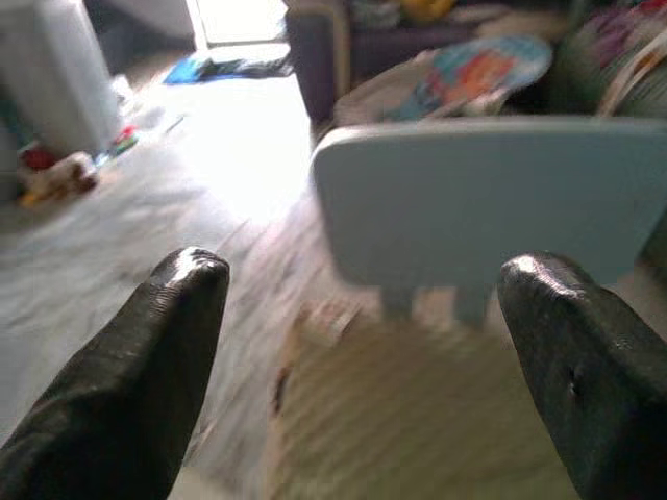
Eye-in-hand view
The surface at column 528, row 342 closer than 2 inches to the lens?
No.
Depth to the surface at column 549, row 182, please. In inches, please.
16.9 inches.
In this image, which is closer: the surface at column 415, row 310 or the surface at column 287, row 264?
The surface at column 415, row 310.
Now find how far the surface at column 287, row 264 is from the surface at column 549, row 182. In inches, please.
33.3 inches.
is the camera less than 29 inches away from the surface at column 465, row 103
No.
How much extra depth does the surface at column 618, row 107 have over the surface at column 386, row 182? In inches, please.
24.9 inches.
